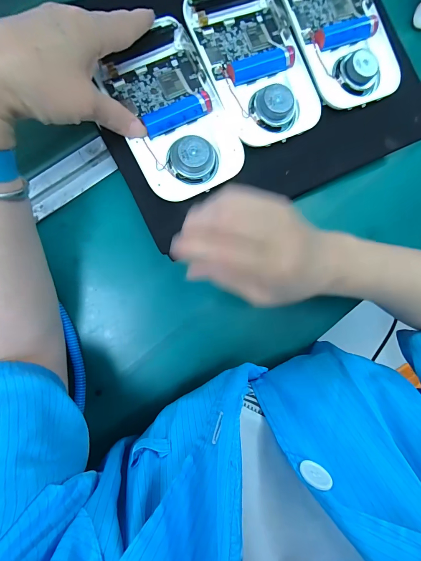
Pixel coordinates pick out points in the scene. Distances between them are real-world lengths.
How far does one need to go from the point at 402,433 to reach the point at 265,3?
406 millimetres

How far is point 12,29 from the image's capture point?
16.2 centimetres

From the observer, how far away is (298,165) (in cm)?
29.4

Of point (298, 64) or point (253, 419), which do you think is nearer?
point (253, 419)

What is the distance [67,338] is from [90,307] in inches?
1.50

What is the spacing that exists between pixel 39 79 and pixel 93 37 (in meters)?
0.057

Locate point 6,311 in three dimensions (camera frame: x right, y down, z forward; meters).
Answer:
(-0.157, 0.024, 0.218)

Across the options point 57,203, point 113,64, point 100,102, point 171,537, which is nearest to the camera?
point 171,537

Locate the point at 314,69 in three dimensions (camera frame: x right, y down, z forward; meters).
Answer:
(0.105, -0.213, 0.286)

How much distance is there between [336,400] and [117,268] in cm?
25.1

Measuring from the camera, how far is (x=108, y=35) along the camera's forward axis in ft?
0.679

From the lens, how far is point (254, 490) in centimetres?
18.9

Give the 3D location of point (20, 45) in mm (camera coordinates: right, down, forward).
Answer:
(-110, -136, 164)

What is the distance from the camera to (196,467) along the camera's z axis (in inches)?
7.48

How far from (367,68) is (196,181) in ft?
0.674

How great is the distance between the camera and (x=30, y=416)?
0.633ft

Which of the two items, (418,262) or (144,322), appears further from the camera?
(144,322)

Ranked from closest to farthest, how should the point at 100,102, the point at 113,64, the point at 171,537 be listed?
the point at 171,537
the point at 100,102
the point at 113,64

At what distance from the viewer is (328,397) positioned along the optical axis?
0.232 meters

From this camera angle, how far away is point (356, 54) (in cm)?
27.9

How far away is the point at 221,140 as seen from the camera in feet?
0.893

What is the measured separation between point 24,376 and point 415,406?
29.2 cm

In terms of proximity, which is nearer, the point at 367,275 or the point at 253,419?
the point at 253,419
